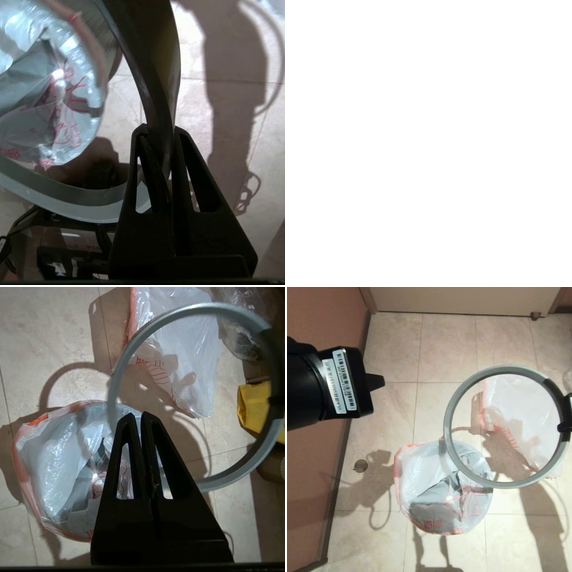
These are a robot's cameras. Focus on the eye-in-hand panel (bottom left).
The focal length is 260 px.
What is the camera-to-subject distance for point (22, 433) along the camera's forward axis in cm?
40.6

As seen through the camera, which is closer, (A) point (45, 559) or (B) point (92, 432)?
(B) point (92, 432)

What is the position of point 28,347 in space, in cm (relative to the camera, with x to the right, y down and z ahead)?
(-31.5, -22.5, 67.9)

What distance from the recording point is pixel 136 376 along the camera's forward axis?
804 mm

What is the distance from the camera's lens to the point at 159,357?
1.847 feet

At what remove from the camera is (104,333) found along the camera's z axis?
772mm

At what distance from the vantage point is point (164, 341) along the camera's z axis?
0.55m

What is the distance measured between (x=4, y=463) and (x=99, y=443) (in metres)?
0.29

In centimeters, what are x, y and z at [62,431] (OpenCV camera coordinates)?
(-14.0, 0.4, 43.8)

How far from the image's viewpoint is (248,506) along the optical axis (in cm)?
101.0

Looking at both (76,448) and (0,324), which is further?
(0,324)

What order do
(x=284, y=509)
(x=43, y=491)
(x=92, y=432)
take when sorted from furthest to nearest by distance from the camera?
1. (x=284, y=509)
2. (x=92, y=432)
3. (x=43, y=491)

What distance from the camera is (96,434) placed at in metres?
0.53

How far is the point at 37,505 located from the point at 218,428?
0.70 m

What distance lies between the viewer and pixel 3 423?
643 millimetres

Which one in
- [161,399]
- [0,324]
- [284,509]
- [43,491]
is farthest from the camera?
[284,509]

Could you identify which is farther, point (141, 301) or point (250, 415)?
point (250, 415)

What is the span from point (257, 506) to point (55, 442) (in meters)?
0.88

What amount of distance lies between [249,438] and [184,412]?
299mm

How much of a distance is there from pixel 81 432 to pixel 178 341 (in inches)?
11.88

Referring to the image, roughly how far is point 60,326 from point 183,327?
1.143ft

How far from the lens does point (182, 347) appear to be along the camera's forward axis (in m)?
0.61

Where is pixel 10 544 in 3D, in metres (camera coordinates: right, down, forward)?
(-0.349, 0.303, 0.640)
